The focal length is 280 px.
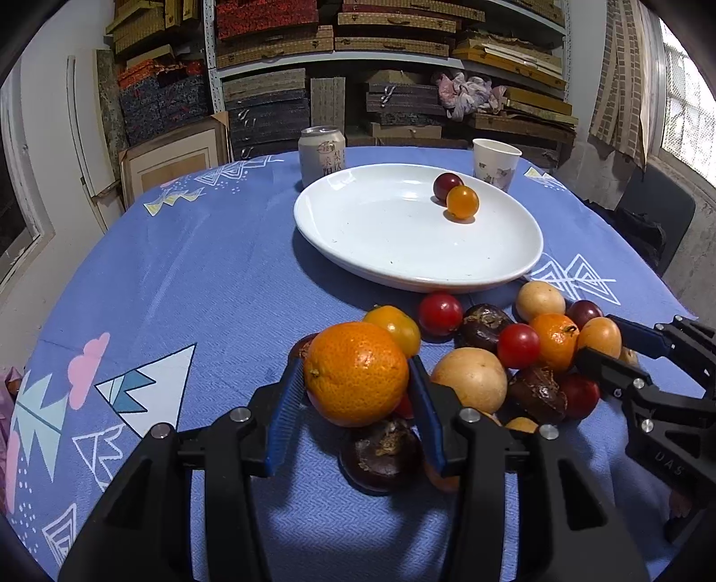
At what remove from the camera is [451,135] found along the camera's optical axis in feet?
3.811

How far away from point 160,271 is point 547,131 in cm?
167.7

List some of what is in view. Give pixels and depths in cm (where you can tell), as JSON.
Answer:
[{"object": "cup", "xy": [495, 164], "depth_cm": 30.2}, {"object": "can", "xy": [320, 155], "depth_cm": 32.2}, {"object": "tomatoes", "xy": [441, 312], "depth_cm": 17.1}, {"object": "cloth", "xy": [202, 291], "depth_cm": 22.4}, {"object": "orange", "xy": [356, 374], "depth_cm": 9.9}, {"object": "plate", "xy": [340, 242]}]

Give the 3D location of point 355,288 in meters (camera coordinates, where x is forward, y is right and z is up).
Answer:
(0.221, 0.001, 0.004)

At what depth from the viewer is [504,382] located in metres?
0.131

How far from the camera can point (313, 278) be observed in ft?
0.762

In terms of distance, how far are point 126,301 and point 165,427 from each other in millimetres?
240

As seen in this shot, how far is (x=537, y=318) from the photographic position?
0.507 ft

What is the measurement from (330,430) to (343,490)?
1.42 inches

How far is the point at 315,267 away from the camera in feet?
0.792

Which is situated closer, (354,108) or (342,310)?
(342,310)

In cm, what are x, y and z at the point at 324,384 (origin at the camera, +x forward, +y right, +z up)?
(10.1, -1.1, -3.5)

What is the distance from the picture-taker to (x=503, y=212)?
28.3 cm

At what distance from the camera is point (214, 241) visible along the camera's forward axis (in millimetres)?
284

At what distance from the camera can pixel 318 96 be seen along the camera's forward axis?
1016mm

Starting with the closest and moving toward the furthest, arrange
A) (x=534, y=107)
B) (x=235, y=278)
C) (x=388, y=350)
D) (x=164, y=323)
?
1. (x=388, y=350)
2. (x=164, y=323)
3. (x=235, y=278)
4. (x=534, y=107)

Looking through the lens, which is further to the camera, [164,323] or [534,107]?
[534,107]

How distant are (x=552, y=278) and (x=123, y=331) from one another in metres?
0.421
